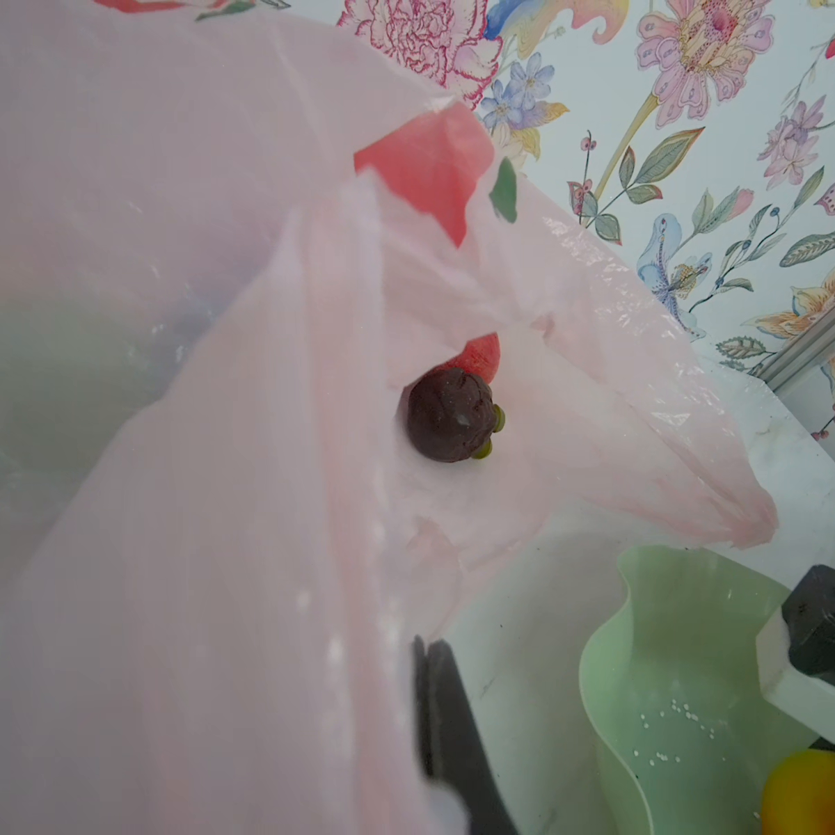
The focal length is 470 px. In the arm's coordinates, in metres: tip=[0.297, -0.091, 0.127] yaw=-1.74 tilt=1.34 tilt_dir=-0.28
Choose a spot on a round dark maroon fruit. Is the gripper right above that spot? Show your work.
Round dark maroon fruit: at (449, 415)
Where the gripper would land: (281, 810)
Error right in the image ~ 0.053 m
Error up in the image ~ 0.174 m
Image right, in the arm's axes = (cos(yaw), sin(yaw)) = (cos(-1.74), sin(-1.74)) = (-0.168, -0.986)
Image up, in the arm's axes = (-sin(yaw), cos(yaw)) = (0.986, -0.168)
Move = error right * image right + error up * image up = 0.053 * (-0.168, -0.986) + 0.174 * (0.986, -0.168) = (0.163, -0.081) m
Goal = tip + move = (0.297, -0.091) + (0.163, -0.081) = (0.460, -0.172) m
Distance to move = sqrt(0.163**2 + (-0.081)**2) = 0.182 m
Lined up (within 0.02 m)? 0.182 >= 0.02, so no
